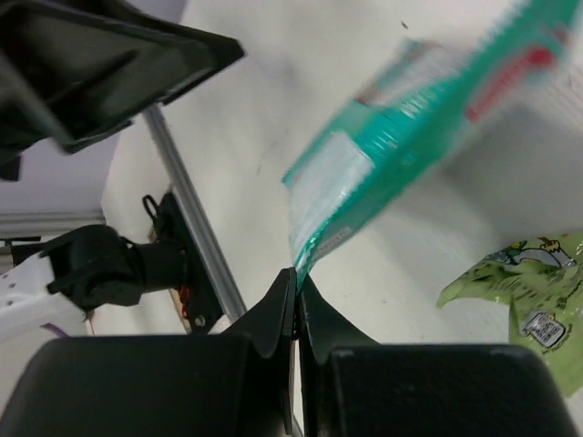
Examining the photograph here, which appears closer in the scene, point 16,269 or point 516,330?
point 516,330

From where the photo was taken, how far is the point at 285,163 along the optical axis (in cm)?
33.9

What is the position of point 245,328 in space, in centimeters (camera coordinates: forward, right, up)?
(8.3, -1.2, -2.4)

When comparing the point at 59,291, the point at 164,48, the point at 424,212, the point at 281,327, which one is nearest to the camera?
the point at 281,327

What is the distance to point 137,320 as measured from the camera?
63.6 cm

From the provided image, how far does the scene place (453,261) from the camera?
230 mm

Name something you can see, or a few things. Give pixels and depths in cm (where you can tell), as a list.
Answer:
- green packet (528, 291): 19.0 cm
- teal packet (401, 118)

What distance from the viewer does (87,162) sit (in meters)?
0.643

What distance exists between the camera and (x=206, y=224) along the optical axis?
0.451 meters

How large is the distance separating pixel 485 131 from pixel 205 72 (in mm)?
163

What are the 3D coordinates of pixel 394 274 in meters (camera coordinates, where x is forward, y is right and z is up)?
(0.261, 0.070, -0.037)

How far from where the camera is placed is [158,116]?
54.5cm

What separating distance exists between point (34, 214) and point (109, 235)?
15.66 inches

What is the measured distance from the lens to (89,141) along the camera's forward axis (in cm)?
18.5

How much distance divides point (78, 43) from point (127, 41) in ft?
0.075

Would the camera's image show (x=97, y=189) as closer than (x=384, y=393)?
No

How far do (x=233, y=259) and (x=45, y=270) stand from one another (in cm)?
19.3

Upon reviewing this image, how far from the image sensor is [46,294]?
1.170ft
